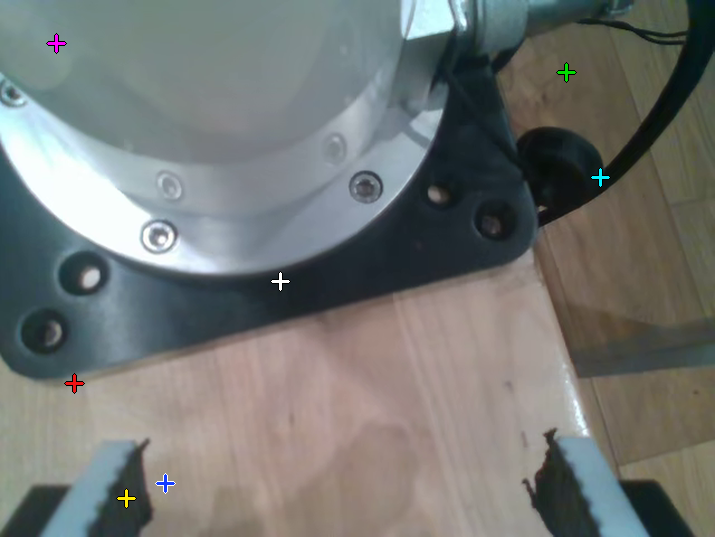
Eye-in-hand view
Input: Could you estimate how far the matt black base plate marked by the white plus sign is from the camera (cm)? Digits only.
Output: 16.9
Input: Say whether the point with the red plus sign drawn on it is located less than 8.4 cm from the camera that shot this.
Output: No.
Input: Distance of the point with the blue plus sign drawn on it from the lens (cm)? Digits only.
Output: 17.6
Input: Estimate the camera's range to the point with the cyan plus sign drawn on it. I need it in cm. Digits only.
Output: 19.5
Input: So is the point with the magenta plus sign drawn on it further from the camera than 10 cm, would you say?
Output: No.
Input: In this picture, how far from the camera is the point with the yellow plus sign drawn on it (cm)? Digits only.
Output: 11.8
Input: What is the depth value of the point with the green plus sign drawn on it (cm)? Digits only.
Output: 104.3
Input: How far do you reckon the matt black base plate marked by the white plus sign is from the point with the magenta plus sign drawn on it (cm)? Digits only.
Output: 9.9
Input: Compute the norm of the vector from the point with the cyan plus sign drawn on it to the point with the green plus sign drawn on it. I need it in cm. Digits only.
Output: 92.6
